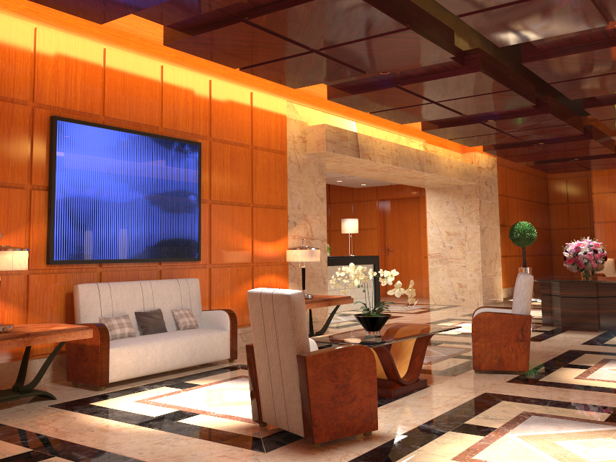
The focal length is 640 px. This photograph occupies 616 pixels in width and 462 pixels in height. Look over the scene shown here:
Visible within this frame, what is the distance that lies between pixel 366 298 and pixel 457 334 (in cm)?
480

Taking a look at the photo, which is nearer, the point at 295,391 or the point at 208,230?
the point at 295,391

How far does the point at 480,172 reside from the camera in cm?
1473

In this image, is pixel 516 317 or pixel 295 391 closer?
pixel 295 391

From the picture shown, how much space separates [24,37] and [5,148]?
3.63 ft

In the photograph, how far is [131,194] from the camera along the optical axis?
697 centimetres

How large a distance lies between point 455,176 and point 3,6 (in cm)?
974

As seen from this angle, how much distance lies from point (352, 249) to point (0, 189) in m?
12.9

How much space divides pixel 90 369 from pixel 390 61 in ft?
14.3

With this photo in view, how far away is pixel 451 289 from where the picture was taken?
14.9 metres

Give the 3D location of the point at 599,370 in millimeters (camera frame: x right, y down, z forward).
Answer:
(2881, 1377, 6387)

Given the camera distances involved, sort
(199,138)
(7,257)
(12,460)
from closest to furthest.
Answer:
(12,460) < (7,257) < (199,138)

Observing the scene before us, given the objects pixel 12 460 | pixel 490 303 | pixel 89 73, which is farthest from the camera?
pixel 490 303

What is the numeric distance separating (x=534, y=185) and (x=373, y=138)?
1020 cm

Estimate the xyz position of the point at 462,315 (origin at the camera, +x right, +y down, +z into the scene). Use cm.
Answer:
(292, 159, 1222)

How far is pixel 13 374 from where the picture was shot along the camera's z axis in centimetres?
598

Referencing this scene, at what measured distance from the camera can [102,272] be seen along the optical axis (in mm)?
6709

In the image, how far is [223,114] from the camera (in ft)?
27.1

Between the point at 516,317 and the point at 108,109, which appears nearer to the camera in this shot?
the point at 516,317

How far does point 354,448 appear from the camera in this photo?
400 centimetres

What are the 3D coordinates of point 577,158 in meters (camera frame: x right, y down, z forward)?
(6.33, -1.70, 14.89)

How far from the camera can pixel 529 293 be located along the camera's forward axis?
629 cm

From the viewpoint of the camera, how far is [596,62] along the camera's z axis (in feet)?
23.0
